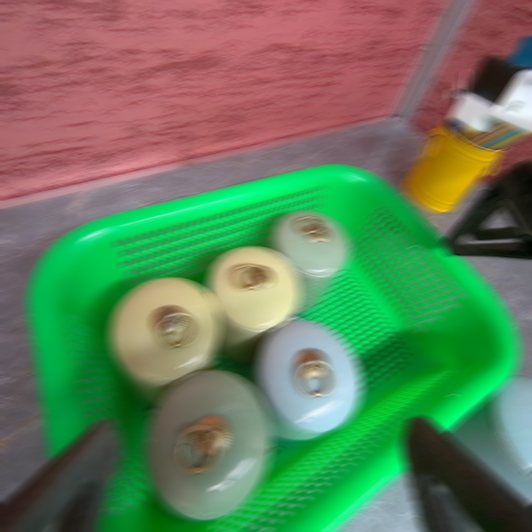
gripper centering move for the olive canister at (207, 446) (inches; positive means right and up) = -1, -3
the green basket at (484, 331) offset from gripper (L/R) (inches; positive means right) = 8
